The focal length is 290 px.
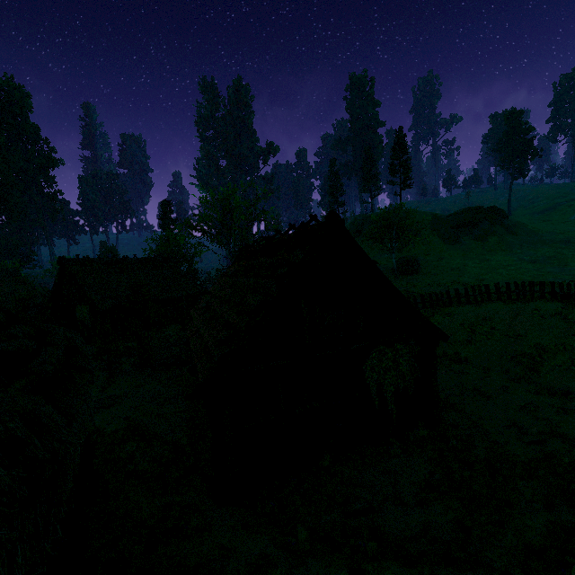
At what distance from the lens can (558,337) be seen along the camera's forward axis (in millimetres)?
14422

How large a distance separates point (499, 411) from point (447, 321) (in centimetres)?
965

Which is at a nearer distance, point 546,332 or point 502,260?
point 546,332

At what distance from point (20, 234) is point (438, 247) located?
10152 cm

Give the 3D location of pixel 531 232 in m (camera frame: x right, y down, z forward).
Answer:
(40.65, -9.21, 47.91)

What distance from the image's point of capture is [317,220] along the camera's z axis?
33.3ft

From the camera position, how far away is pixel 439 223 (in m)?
52.3

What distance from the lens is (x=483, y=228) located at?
159 feet

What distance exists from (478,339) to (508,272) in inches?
937

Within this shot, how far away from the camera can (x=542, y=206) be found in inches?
2741

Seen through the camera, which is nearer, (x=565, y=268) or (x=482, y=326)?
(x=482, y=326)

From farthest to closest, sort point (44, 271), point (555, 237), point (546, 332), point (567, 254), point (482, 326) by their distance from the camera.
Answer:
1. point (44, 271)
2. point (555, 237)
3. point (567, 254)
4. point (482, 326)
5. point (546, 332)

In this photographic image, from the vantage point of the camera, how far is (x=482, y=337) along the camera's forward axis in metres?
17.6

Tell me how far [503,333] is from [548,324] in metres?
2.09

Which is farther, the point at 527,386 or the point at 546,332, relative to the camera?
the point at 546,332

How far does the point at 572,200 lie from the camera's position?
65938 millimetres

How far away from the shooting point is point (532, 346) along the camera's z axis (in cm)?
1495

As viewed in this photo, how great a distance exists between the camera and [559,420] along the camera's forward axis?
416 inches

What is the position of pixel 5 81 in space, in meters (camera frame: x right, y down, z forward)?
(-68.76, -50.34, 70.19)

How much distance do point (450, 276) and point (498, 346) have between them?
23777 millimetres

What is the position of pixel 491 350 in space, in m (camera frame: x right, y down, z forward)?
(11.73, 3.64, 16.50)

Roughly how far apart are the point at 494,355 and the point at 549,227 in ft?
170

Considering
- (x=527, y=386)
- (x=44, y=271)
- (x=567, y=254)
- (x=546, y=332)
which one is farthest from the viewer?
(x=44, y=271)
